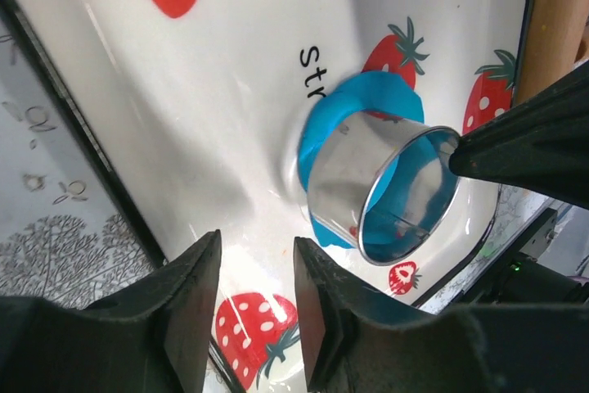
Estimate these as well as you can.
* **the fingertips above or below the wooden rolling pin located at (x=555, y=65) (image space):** below
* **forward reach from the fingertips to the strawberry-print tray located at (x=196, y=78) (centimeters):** 4.3
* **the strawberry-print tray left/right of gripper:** left
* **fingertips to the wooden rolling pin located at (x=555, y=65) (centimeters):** 26.4
